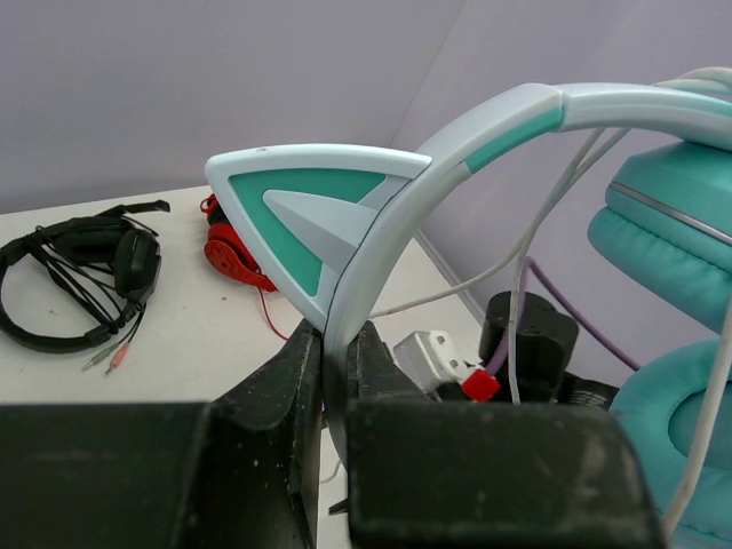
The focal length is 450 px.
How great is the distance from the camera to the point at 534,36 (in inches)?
26.12

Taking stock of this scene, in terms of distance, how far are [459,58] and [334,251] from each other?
0.779 m

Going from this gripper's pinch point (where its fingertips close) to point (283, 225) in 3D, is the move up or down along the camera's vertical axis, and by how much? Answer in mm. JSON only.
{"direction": "up", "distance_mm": 30}

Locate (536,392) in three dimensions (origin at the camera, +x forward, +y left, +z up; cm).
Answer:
(35.9, -14.4, -9.2)

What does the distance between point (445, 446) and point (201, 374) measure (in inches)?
22.90

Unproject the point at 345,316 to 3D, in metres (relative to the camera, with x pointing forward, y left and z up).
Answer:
(0.117, 0.003, -0.010)

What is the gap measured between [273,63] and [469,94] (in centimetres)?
34.2

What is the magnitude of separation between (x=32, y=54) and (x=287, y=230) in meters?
0.534

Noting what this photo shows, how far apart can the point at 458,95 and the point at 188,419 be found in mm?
850

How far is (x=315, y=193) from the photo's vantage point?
0.109 meters

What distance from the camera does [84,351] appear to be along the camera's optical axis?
1.743 feet

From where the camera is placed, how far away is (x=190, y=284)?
635mm

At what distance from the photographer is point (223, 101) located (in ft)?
2.115

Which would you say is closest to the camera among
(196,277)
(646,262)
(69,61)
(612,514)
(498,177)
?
(612,514)

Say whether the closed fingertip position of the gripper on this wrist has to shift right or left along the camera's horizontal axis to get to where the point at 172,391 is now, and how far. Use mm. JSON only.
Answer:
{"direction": "left", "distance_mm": 220}

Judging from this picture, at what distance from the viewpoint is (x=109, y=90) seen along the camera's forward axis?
545mm

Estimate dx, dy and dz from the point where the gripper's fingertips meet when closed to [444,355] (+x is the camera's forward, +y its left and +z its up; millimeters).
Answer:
(165, -66, -37)

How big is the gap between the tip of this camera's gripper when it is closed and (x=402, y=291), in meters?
0.629

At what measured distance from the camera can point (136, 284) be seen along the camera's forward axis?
21.60 inches

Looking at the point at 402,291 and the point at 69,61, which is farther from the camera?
the point at 402,291

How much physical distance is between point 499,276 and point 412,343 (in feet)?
1.791

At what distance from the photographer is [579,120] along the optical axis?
9.7cm

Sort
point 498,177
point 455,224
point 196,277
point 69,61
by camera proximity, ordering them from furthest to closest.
point 455,224 → point 498,177 → point 196,277 → point 69,61

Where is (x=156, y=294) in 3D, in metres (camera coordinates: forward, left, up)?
(0.607, 0.273, -0.021)

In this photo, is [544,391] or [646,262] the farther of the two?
[544,391]

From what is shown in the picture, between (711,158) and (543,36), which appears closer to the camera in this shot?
(711,158)

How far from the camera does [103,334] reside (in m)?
0.522
